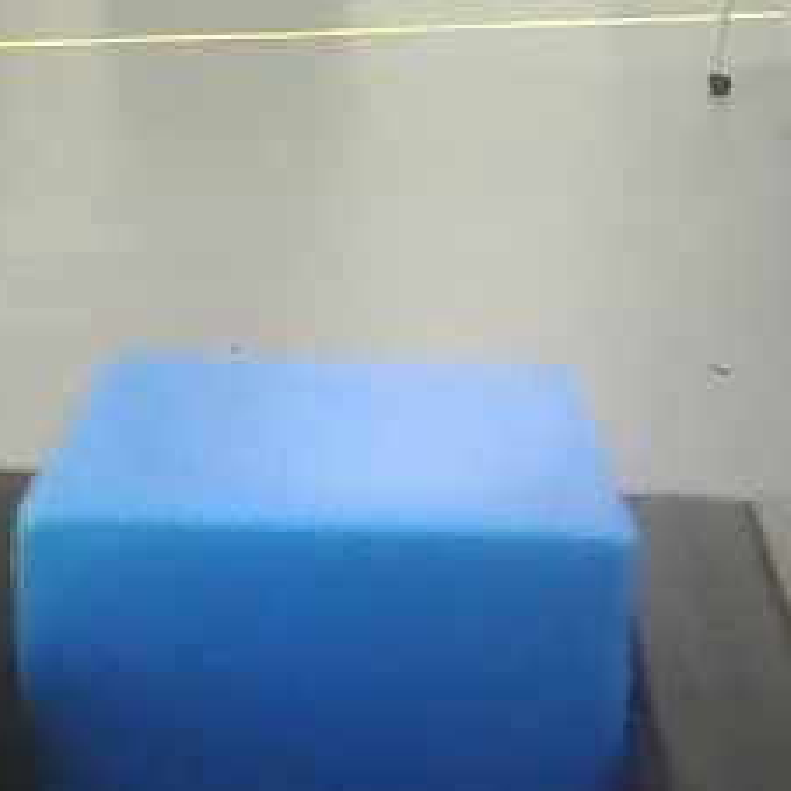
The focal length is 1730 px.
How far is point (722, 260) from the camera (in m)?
2.927
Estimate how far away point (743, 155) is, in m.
3.434
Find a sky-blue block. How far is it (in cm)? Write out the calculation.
Location: (327, 589)
Edge pixels: (28, 707), (626, 725)
Apparent size = √((626 - 28)² + (725 - 707)²) = 598 px
Real size ≈ 3.1 cm
Distance from the camera = focal length × real size / apparent size = 1730 × 3.1 / 598 = 9.0 cm
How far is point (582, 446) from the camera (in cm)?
9.7
